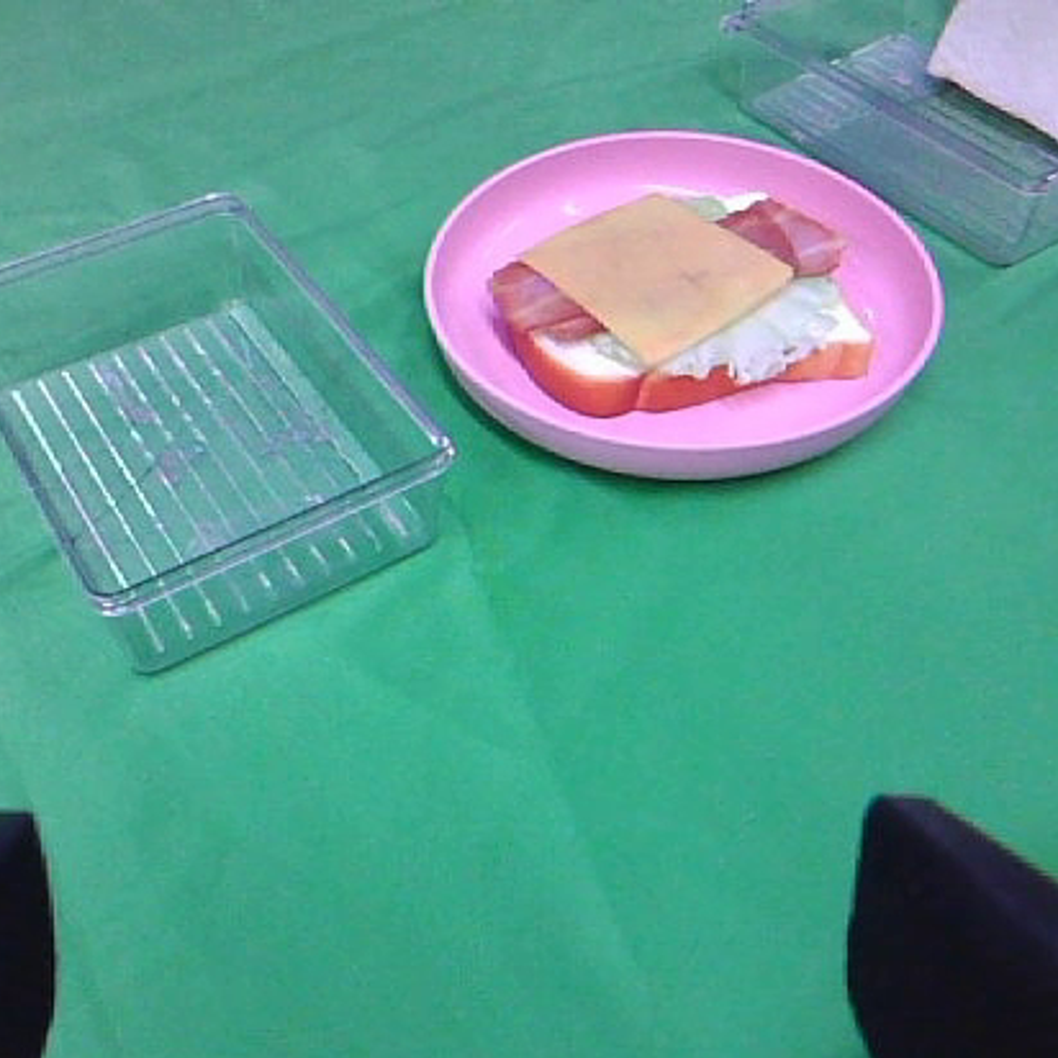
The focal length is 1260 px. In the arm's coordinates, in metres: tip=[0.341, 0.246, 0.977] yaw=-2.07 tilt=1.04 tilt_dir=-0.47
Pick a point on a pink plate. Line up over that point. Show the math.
Pink plate: at (774, 424)
Where the gripper would land: below the image
Error right in the image ≈ 0.124 m
Error up in the image ≈ 0.306 m
Image right, in the arm's axes = (cos(yaw), sin(yaw)) = (cos(-2.07), sin(-2.07)) = (-0.479, -0.878)
Image up, in the arm's axes = (-sin(yaw), cos(yaw)) = (0.878, -0.479)
Move = error right · image right + error up · image up = 0.124 · (-0.479, -0.878) + 0.306 · (0.878, -0.479) = (0.209, -0.255) m
Target = tip + move = (0.341, 0.246) + (0.209, -0.255) = (0.550, -0.009) m
Length of the move = √(0.209² + (-0.255)²) = 0.330 m
Lined up before the move (within 0.02 m)? 0.330 ≥ 0.02, so no
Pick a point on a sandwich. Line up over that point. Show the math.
Sandwich: at (666, 301)
Where the gripper would land: below the image
Error right in the image ≈ 0.082 m
Error up in the image ≈ 0.350 m
Image right, in the arm's axes = (cos(yaw), sin(yaw)) = (cos(-2.07), sin(-2.07)) = (-0.479, -0.878)
Image up, in the arm's axes = (-sin(yaw), cos(yaw)) = (0.878, -0.479)
Move = error right · image right + error up · image up = 0.082 · (-0.479, -0.878) + 0.350 · (0.878, -0.479) = (0.268, -0.240) m
Target = tip + move = (0.341, 0.246) + (0.268, -0.240) = (0.609, 0.006) m
Length of the move = √(0.268² + (-0.240)²) = 0.360 m
Lined up before the move (within 0.02 m)? 0.360 ≥ 0.02, so no
